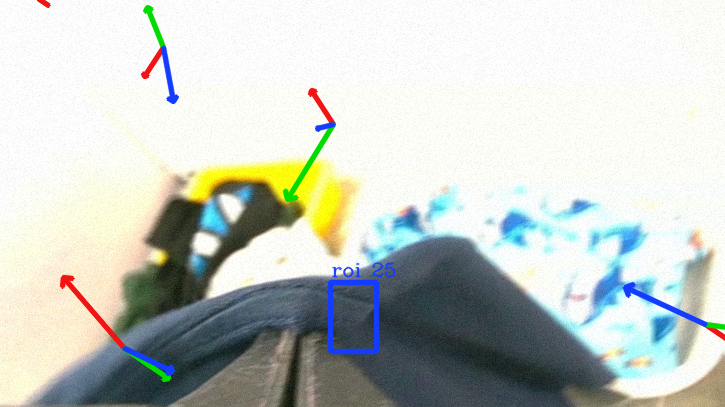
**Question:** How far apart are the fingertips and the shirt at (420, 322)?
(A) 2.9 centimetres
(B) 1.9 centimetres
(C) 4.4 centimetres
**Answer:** C

